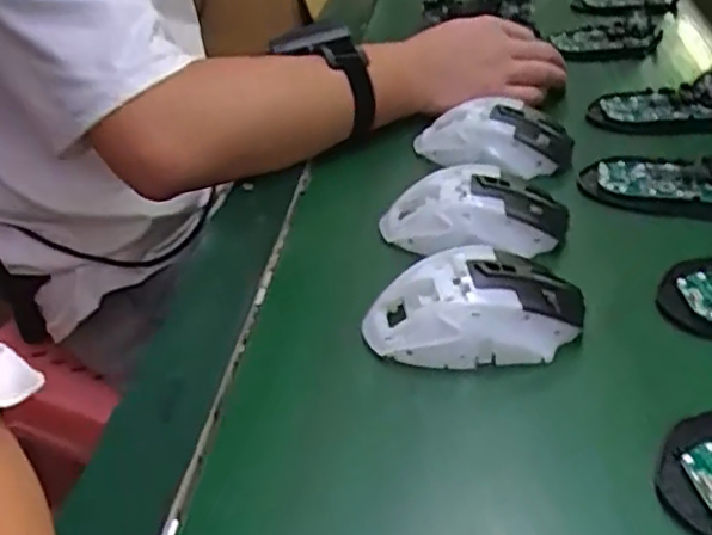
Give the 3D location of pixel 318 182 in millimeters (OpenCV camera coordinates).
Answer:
(-26, -60, 529)

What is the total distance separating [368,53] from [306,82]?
0.05 meters

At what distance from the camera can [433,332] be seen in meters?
0.37

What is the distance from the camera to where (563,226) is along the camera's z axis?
45.9 centimetres

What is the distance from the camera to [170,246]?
2.135ft

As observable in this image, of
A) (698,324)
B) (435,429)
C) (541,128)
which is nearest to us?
(435,429)

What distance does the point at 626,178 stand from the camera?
0.51 metres

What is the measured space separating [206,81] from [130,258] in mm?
274

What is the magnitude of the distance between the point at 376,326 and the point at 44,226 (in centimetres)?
41.9

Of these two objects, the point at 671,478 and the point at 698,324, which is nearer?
the point at 671,478

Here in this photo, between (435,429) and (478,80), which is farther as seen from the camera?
(478,80)

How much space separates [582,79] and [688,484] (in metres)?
0.44

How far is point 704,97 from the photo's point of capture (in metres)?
0.58

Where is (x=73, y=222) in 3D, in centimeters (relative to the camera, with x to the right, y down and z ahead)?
(-24.7, -3.9, 66.1)

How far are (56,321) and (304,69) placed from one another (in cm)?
35.5

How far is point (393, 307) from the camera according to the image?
0.41 m

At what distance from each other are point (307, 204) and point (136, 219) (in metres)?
0.19

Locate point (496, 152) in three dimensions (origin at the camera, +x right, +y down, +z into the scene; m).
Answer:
(0.101, -0.083, 0.542)

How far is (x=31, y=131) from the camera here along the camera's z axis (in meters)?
0.60

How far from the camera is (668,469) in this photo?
1.045 feet

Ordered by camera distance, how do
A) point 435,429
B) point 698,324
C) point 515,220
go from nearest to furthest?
1. point 435,429
2. point 698,324
3. point 515,220

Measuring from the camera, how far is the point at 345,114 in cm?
58.1

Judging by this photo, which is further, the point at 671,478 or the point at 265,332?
the point at 265,332
